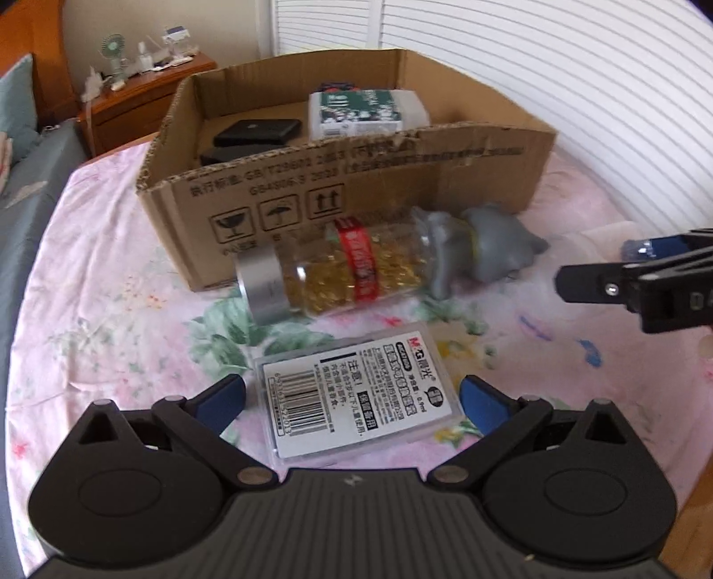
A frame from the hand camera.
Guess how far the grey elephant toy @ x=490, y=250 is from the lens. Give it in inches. 6.4 inches
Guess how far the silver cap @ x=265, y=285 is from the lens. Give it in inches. 5.6 inches
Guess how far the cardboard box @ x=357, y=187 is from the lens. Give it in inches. 6.4 inches
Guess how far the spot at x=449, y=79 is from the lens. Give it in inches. 10.2 inches
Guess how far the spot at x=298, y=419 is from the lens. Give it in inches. 5.7 inches
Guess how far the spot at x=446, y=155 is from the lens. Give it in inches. 6.4 inches
